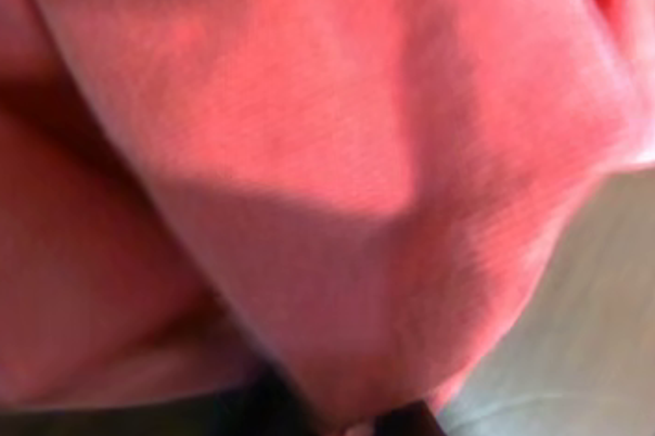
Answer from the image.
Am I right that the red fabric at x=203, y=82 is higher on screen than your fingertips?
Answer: Yes
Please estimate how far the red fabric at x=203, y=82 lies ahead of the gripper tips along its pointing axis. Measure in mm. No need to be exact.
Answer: Roughly 8 mm
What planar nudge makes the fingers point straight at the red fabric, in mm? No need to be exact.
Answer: Left: 17 mm / up: 45 mm
